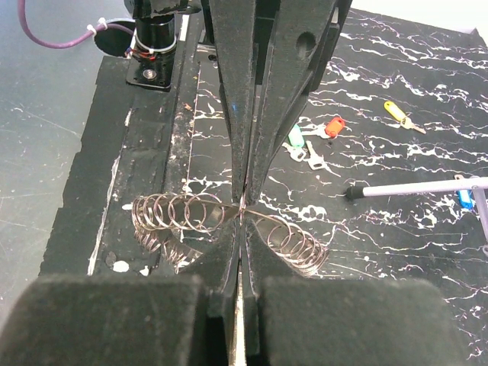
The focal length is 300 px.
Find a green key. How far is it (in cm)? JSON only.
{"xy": [299, 141], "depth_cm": 48.2}
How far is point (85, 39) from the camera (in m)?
0.49
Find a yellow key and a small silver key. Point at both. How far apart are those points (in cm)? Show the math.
Yellow key: pixel (390, 106), depth ≈ 56.7 cm
Small silver key: pixel (406, 123), depth ≈ 55.7 cm
Difference in the image plane ≈ 4.3 cm
Depth difference = 56.7 − 55.7 = 1.0 cm
Total distance = √(difference in the image plane² + depth difference²) = √(4.3² + 1.0²) = 4.4 cm
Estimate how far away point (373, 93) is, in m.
0.58
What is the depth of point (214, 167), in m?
0.43
